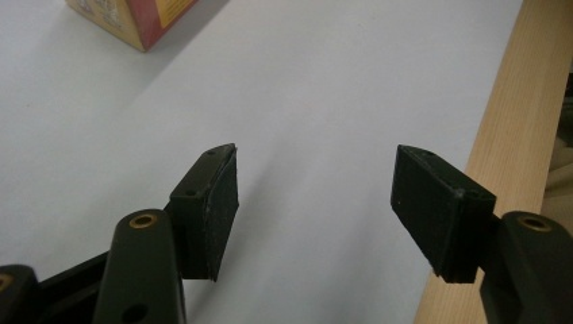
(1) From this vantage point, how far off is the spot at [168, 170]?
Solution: around 14.4 centimeters
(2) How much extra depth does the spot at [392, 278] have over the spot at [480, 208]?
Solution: around 8.1 centimeters
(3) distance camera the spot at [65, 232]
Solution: around 12.9 centimeters
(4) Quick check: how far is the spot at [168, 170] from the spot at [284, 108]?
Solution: around 7.0 centimeters
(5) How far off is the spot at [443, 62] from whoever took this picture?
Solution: around 19.8 centimeters
